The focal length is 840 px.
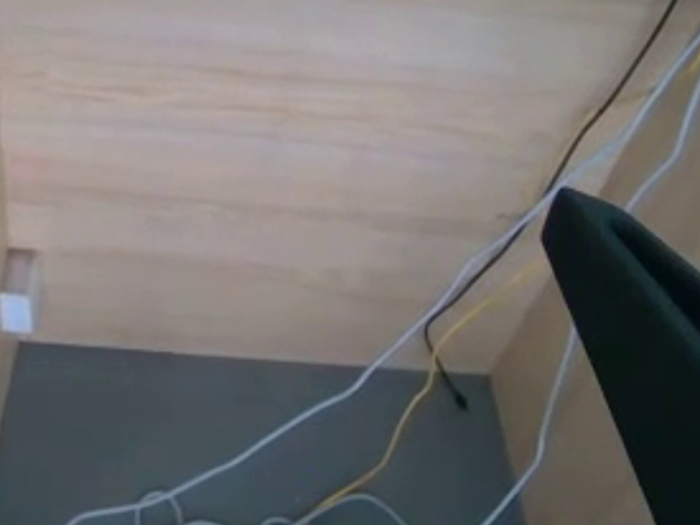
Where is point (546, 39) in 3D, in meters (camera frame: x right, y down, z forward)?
(0.202, -0.237, 0.972)

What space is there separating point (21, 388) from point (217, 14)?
0.624 m

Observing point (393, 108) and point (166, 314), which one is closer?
point (393, 108)

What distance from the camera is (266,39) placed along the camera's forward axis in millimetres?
918

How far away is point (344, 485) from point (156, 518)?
0.874 ft

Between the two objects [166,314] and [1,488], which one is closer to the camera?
[1,488]

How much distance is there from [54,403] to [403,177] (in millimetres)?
578

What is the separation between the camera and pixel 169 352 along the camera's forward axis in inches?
50.62

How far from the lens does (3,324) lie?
1.068m

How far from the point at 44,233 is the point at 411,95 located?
19.47 inches

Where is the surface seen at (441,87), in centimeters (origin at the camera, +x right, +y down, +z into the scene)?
(9.8, -19.5, 99.9)

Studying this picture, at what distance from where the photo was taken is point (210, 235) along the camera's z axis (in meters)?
1.125

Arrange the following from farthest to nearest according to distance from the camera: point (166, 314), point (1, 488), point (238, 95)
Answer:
1. point (166, 314)
2. point (1, 488)
3. point (238, 95)

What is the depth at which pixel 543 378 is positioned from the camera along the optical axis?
4.113 ft

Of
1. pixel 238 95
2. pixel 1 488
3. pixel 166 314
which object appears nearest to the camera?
pixel 238 95

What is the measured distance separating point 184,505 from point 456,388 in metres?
0.459

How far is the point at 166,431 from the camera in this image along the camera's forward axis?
120.5 centimetres

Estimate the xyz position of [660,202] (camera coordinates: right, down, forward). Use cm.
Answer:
(33.3, -6.7, 103.7)

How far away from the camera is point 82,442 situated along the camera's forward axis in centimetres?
116.0

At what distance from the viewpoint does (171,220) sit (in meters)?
1.096

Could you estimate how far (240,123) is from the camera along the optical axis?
3.269 feet

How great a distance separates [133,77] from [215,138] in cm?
12.7

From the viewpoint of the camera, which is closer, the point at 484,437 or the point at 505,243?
the point at 505,243
